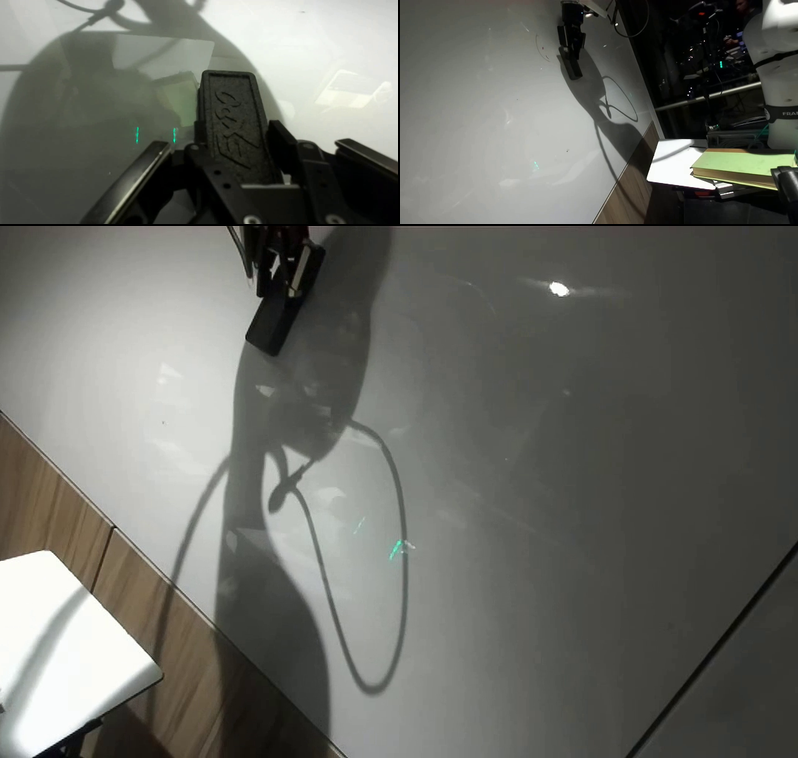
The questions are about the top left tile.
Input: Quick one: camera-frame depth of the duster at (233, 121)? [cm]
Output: 17.5 cm
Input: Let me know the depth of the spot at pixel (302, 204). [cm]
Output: 8.7 cm
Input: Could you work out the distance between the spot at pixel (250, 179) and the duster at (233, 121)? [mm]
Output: 47 mm
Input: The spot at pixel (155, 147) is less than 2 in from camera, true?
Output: no
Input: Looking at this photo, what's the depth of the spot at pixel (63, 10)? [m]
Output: 0.305 m
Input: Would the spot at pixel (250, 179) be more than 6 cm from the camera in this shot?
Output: yes
